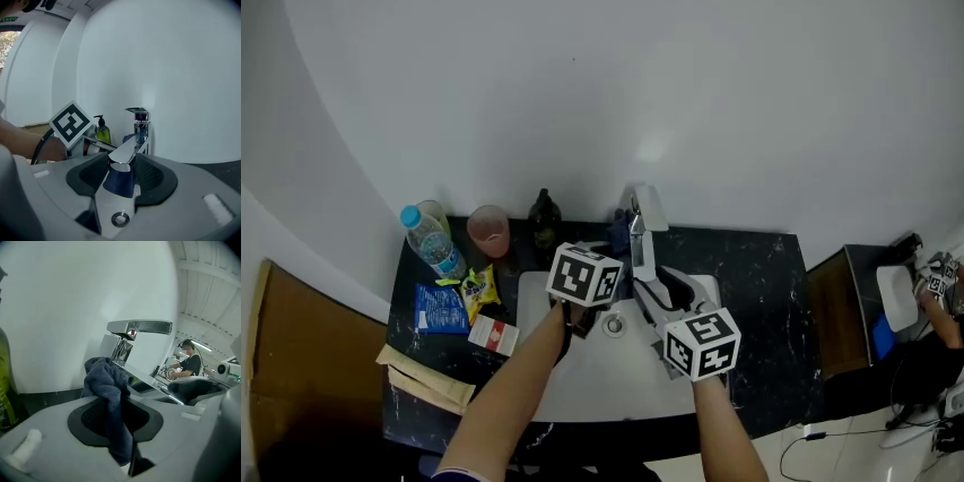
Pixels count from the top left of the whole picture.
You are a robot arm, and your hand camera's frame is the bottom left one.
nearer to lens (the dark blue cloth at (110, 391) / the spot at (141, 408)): the spot at (141, 408)
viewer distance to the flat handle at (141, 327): 9 cm
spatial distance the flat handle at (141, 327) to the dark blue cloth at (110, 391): 10 cm
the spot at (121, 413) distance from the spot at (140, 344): 33 cm
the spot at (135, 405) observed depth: 7 cm
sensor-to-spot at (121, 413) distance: 9 cm
